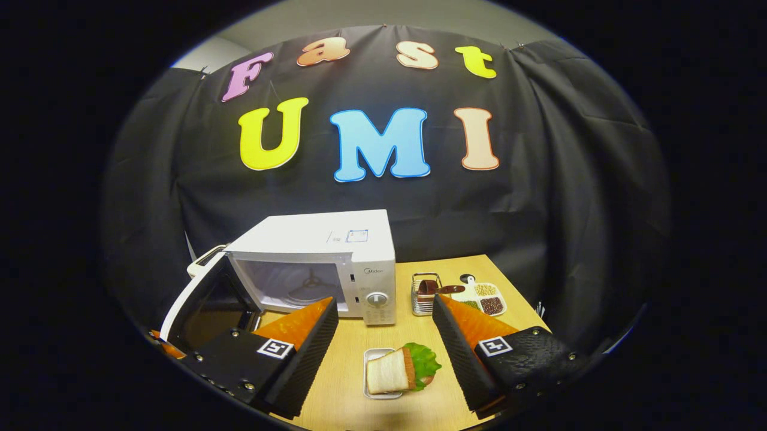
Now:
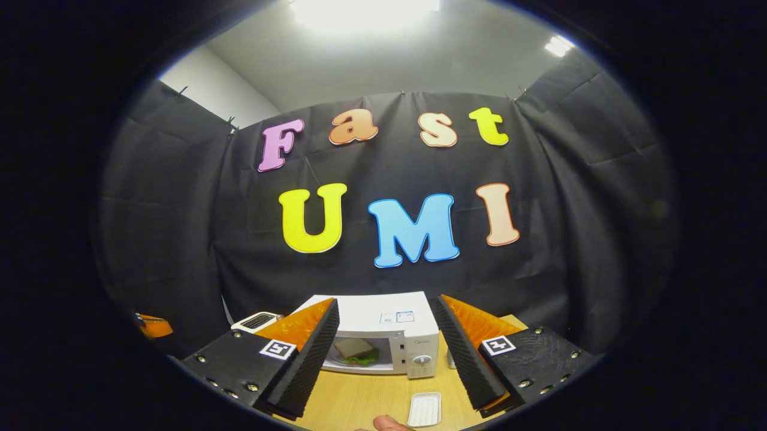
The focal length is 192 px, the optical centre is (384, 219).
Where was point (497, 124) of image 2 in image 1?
[486, 61]
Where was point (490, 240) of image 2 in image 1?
[466, 163]
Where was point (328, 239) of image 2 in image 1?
[284, 153]
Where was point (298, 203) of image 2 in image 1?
[256, 122]
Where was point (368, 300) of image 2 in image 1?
[321, 217]
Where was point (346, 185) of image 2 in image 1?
[307, 98]
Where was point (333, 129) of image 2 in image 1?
[302, 54]
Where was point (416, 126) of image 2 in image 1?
[394, 49]
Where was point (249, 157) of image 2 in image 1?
[215, 92]
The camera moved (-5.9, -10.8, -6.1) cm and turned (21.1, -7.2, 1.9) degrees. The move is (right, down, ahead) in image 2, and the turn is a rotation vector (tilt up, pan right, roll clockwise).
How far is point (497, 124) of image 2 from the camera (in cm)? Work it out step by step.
Same point in image 1: (486, 61)
Lens distortion: too large to triangulate
Depth by eye: about 80.8 cm
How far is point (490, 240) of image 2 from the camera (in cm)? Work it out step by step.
Same point in image 1: (466, 163)
Lens distortion: too large to triangulate
Depth by eye: about 74.3 cm
